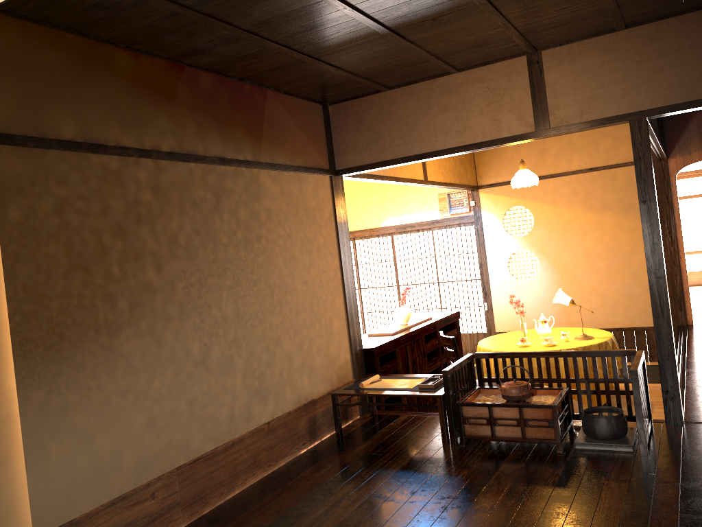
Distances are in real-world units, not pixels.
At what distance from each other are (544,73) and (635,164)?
88 cm

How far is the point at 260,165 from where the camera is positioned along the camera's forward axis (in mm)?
4199

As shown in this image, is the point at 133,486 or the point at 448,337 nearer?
the point at 133,486

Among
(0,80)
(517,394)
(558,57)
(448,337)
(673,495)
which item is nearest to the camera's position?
(0,80)

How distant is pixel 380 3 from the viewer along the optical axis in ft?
10.2

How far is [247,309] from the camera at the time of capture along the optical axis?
3.94 metres

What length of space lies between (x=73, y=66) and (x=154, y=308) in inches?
50.7

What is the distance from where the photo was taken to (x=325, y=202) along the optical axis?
4921 mm

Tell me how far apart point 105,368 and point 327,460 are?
67.5 inches

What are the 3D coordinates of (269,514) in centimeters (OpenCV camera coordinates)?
(-44, 146, 329)

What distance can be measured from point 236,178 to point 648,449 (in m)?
3.02

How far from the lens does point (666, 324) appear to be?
394 cm

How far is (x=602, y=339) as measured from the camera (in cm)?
576

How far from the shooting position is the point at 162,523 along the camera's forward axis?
3.15 metres

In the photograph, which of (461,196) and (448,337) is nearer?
(448,337)

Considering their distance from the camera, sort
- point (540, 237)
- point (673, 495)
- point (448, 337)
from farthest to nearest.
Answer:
1. point (540, 237)
2. point (448, 337)
3. point (673, 495)

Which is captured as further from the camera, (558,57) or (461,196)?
(461,196)

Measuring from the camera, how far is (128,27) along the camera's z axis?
3.03 metres

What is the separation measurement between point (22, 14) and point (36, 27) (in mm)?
95

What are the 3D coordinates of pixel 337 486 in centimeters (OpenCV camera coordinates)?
(-8, 141, 357)

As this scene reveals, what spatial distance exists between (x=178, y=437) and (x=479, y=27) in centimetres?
293

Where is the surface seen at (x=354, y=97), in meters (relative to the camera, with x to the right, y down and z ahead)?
(0.03, -1.21, 4.95)

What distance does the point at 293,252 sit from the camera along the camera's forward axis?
4.45 meters
